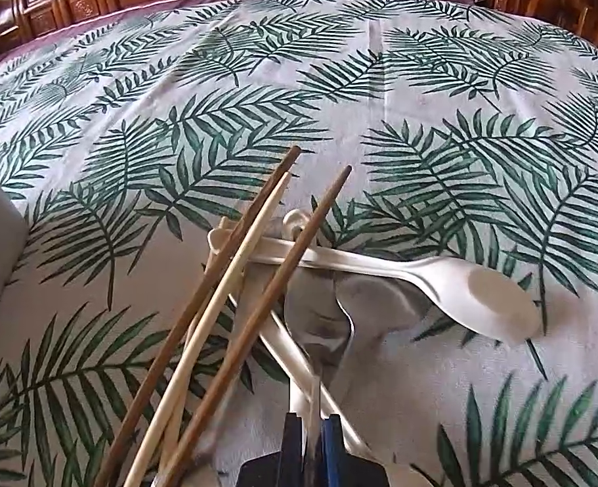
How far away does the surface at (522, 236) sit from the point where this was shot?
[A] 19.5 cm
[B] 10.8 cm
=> A
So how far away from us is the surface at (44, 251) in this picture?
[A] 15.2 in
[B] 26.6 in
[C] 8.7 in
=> C
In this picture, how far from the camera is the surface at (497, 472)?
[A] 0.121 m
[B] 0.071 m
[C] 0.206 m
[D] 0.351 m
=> A
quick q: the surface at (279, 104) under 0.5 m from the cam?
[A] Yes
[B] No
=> A
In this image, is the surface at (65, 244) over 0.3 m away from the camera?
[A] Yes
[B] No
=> B
